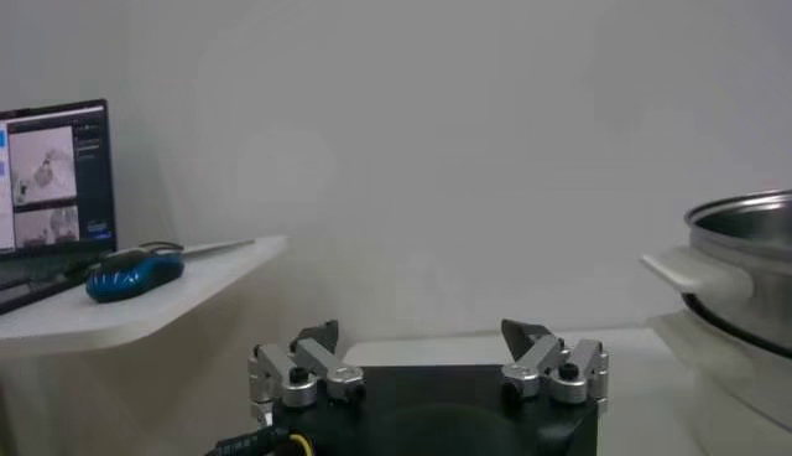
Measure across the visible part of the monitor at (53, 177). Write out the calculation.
Physical size: about 23.1 cm
Opposite edges: (49, 107), (58, 253)
Size in pixels = sqrt((58 - 49)^2 + (253 - 107)^2) = 146 px
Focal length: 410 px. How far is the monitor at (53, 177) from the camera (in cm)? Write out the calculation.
Depth = focal length * physical size / size in pixels = 410 * 23.1 / 146 = 64.9 cm
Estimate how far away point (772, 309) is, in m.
0.261
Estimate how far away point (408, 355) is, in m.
0.640
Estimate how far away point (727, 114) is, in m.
0.565
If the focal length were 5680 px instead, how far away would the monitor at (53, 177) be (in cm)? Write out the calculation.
Depth = focal length * physical size / size in pixels = 5680 * 23.1 / 146 = 898.7 cm
